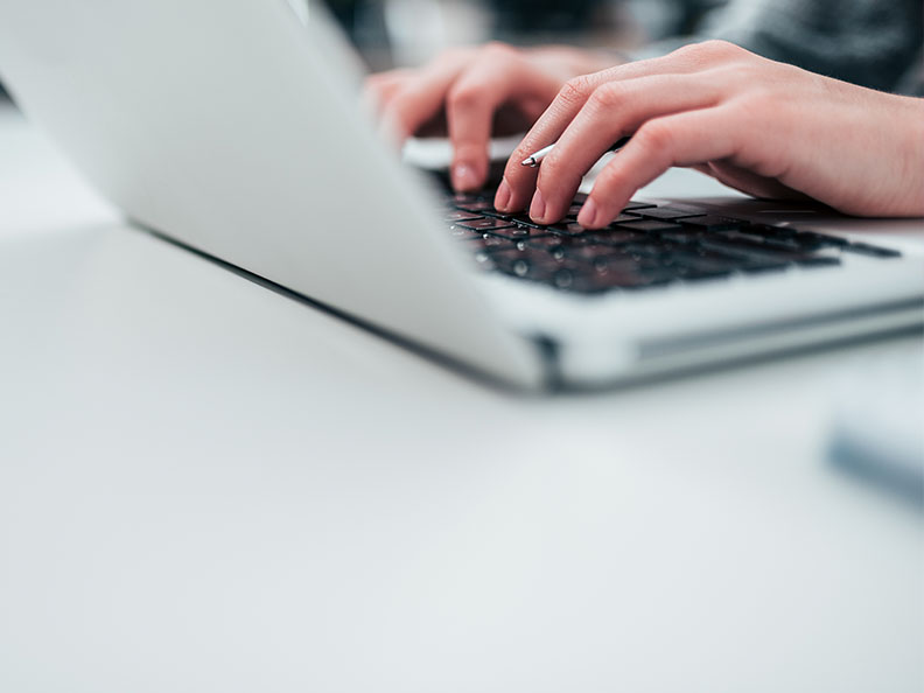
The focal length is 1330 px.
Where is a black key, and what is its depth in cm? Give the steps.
Pixel: (669, 214)
Edge pixels: (638, 212), (705, 215)
Size in pixels = sqrt((705 - 638)**2 + (215 - 212)**2) = 67 px
Real size ~ 2.2 cm
Depth = focal length * real size / size in pixels = 1330 * 2.2 / 67 = 43.7 cm
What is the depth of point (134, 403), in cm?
34.7
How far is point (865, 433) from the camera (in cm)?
31.5
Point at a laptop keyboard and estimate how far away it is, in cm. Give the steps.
Pixel: (638, 246)
Edge pixels: (453, 236), (897, 253)
Size in pixels = sqrt((897 - 453)**2 + (253 - 236)**2) = 444 px
Real size ~ 12.8 cm
Depth = focal length * real size / size in pixels = 1330 * 12.8 / 444 = 38.3 cm
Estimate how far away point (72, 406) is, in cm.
34.6
